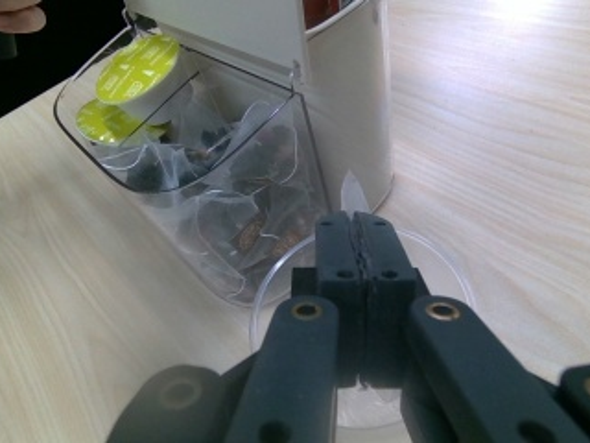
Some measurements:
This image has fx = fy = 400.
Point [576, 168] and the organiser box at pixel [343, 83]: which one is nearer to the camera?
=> The organiser box at pixel [343, 83].
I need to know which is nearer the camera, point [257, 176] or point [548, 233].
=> Point [257, 176].
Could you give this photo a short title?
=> Robot Gripper at the Tabletop Dispenser
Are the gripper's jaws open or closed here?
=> Closed, or very nearly so
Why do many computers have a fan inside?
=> The fan moves air over hot parts, such as the processor, to keep them from overheating.
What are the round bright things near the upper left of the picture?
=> They are small white tubs or capsules with shiny yellow-green lids.
